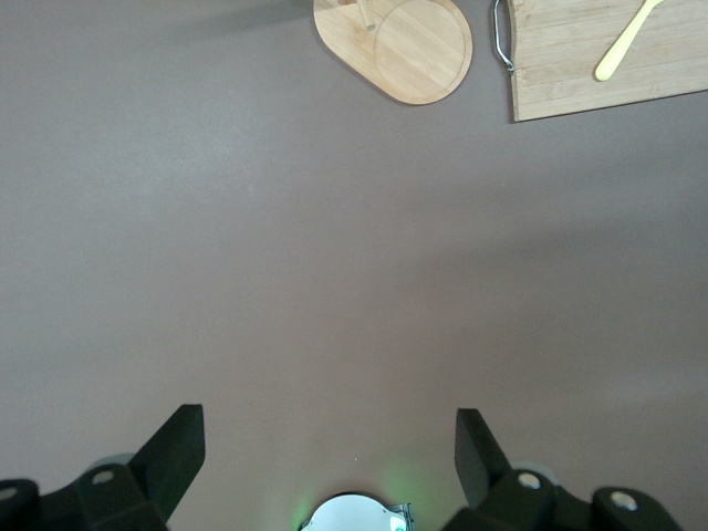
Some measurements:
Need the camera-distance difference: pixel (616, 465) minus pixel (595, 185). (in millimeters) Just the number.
111

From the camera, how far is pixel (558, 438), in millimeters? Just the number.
709

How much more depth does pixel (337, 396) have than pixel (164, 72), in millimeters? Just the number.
117

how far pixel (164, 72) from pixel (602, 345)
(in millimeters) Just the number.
755

